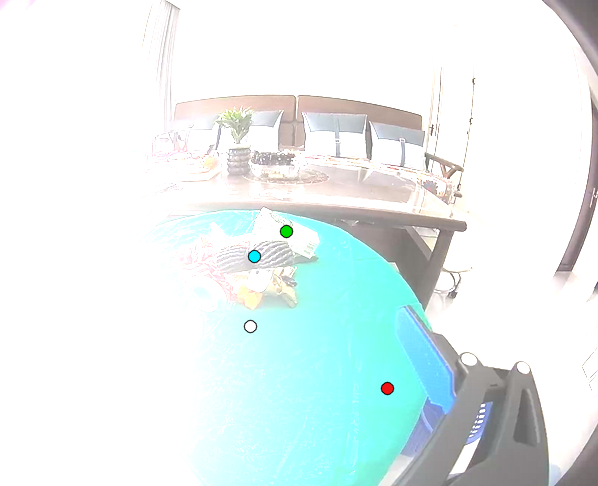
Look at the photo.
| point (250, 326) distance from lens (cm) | 30 |
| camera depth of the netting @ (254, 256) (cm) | 32 |
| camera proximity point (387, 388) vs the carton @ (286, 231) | point (387, 388) |
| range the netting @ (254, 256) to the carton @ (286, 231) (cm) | 11 |
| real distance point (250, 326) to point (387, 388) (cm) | 20 |
